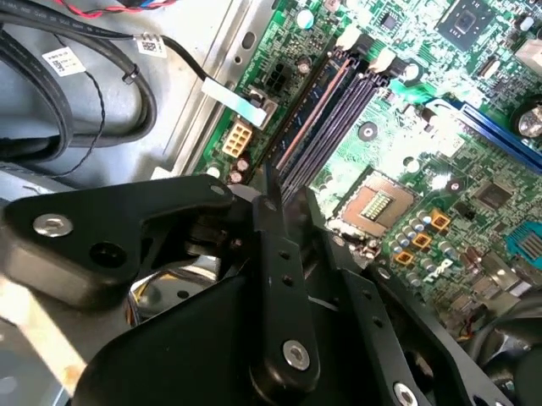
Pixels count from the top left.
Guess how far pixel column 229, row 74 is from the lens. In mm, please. about 190 mm
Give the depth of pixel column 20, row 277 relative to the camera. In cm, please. about 6.3 cm
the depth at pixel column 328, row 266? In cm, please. about 10.4 cm
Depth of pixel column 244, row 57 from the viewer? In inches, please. about 7.3 in
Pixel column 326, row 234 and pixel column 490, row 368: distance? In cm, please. about 17.6 cm
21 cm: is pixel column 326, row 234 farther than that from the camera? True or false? false
